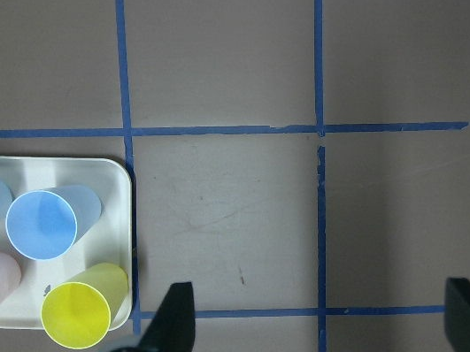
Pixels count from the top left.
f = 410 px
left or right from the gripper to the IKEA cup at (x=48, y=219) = left
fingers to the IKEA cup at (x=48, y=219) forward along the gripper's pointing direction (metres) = 0.31
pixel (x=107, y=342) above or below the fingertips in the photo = below
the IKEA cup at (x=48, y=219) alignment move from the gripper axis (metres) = 0.29 to the left, 0.07 down
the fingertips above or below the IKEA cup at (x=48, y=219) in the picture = below
